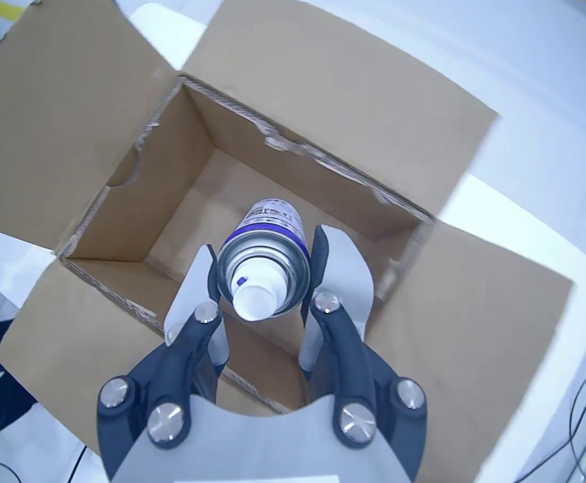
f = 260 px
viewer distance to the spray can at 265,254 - 9.8 centimetres
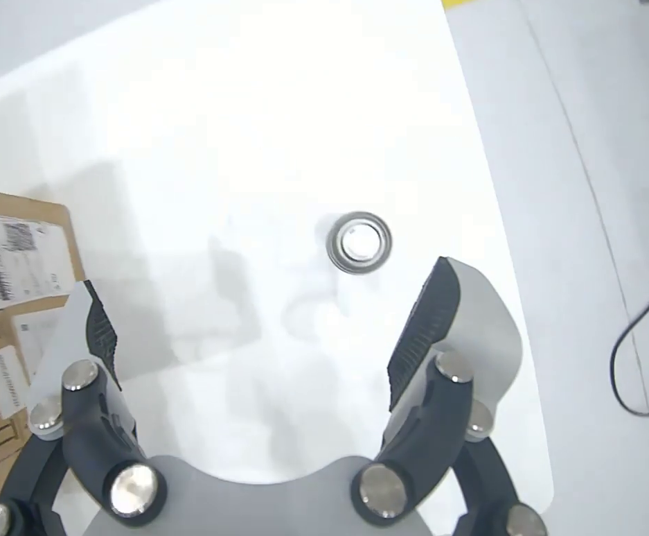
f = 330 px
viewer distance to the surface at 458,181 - 30.9 centimetres
